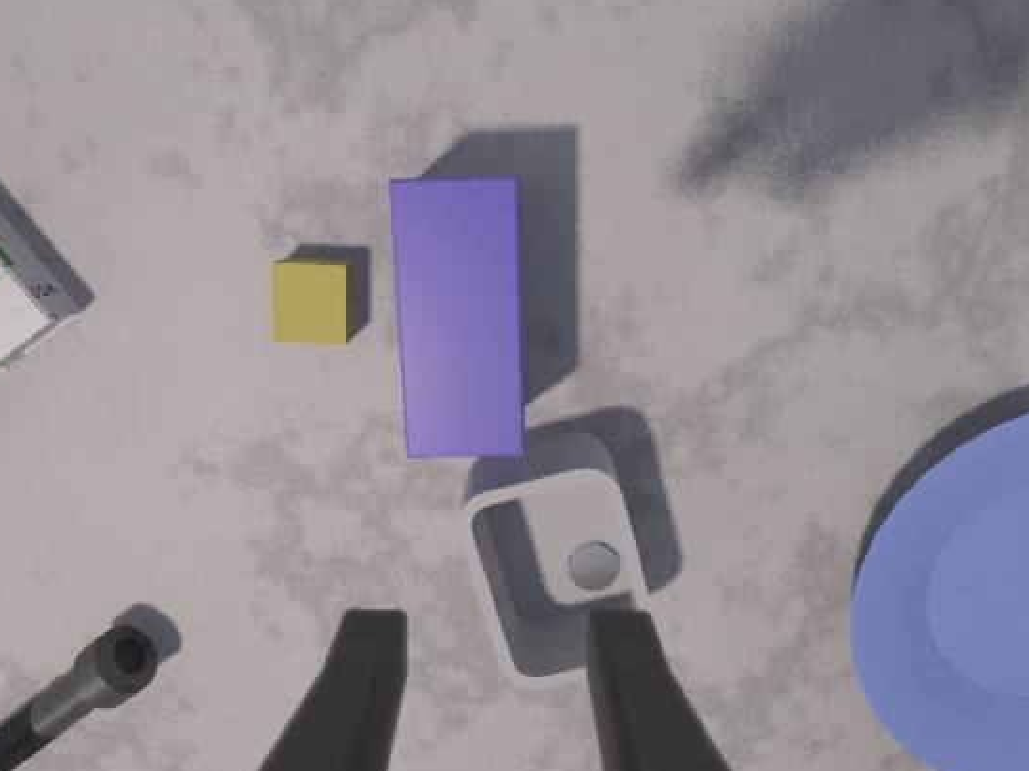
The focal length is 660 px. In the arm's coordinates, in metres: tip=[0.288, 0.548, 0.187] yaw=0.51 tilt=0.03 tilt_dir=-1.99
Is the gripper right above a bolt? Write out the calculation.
Bolt: pixel (83, 691)
Spot straight below the gripper: (511, 384)
Offset right in the image ≈ -0.181 m
Offset up in the image ≈ -0.150 m
Image right, in the arm's axes = (cos(yaw), sin(yaw)) = (cos(0.51), sin(0.51)) = (0.873, 0.488)
Image up, in the arm's axes = (-sin(yaw), cos(yaw)) = (-0.488, 0.873)
Move = offset right * image right + offset up * image up = -0.181 * (0.873, 0.488) + (-0.150) * (-0.488, 0.873) = (-0.085, -0.219) m
New position = tip + move = (0.288, 0.548) + (-0.085, -0.219) = (0.203, 0.329) m
Distance to move = sqrt((-0.085)^2 + (-0.219)^2) = 0.235 m
Lined up (within 0.02 m)? 0.235 >= 0.02, so no
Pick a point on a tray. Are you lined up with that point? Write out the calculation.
Tray: pixel (541, 548)
Spot straight below the gripper: (511, 384)
Offset right in the image ≈ 0.014 m
Offset up in the image ≈ -0.093 m
Image right, in the arm's axes = (cos(yaw), sin(yaw)) = (cos(0.51), sin(0.51)) = (0.873, 0.488)
Image up, in the arm's axes = (-sin(yaw), cos(yaw)) = (-0.488, 0.873)
Move = offset right * image right + offset up * image up = 0.014 * (0.873, 0.488) + (-0.093) * (-0.488, 0.873) = (0.058, -0.074) m
New position = tip + move = (0.288, 0.548) + (0.058, -0.074) = (0.346, 0.474) m
Distance to move = sqrt(0.058^2 + (-0.074)^2) = 0.094 m
Lined up (within 0.02 m)? 0.094 >= 0.02, so no
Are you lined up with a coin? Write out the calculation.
Coin: pixel (592, 565)
Spot straight below the gripper: (511, 384)
Offset right in the image ≈ 0.038 m
Offset up in the image ≈ -0.099 m
Image right, in the arm's axes = (cos(yaw), sin(yaw)) = (cos(0.51), sin(0.51)) = (0.873, 0.488)
Image up, in the arm's axes = (-sin(yaw), cos(yaw)) = (-0.488, 0.873)
Move = offset right * image right + offset up * image up = 0.038 * (0.873, 0.488) + (-0.099) * (-0.488, 0.873) = (0.081, -0.068) m
New position = tip + move = (0.288, 0.548) + (0.081, -0.068) = (0.369, 0.480) m
Distance to move = sqrt(0.081^2 + (-0.068)^2) = 0.106 m
Lined up (within 0.02 m)? 0.106 >= 0.02, so no
